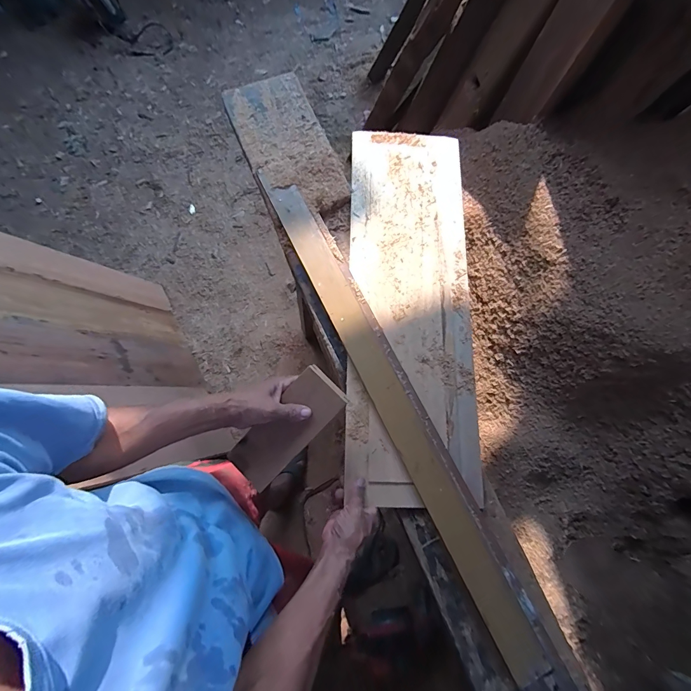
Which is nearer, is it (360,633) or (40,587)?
(40,587)

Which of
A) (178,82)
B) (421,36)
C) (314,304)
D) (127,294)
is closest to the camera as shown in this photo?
(314,304)

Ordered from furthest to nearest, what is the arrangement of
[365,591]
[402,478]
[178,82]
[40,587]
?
[178,82], [365,591], [402,478], [40,587]

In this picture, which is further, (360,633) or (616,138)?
(360,633)

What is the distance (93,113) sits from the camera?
5.875ft

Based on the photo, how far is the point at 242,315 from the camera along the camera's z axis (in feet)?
4.867

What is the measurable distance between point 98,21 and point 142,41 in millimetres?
201

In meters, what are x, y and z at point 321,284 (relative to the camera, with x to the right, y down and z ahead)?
(-0.045, -0.120, 0.704)

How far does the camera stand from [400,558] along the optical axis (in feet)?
3.816

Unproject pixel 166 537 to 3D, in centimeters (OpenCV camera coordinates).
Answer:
(-18.6, 20.1, 37.5)

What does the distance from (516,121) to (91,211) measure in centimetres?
175.1

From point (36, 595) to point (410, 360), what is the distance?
56.6 centimetres

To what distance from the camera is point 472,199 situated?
37.22 inches

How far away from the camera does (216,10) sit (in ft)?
6.455

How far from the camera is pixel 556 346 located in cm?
83.8

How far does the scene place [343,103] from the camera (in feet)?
5.869

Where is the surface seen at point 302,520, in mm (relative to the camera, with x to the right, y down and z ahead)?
(-151, 635, 1285)

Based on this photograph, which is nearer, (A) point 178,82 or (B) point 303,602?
(B) point 303,602

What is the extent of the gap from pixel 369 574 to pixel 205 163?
1.875 metres

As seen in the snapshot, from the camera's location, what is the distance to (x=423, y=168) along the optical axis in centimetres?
79.4

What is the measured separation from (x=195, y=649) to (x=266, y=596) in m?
0.282

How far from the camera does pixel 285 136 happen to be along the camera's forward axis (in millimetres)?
813

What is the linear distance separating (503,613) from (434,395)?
0.362 meters
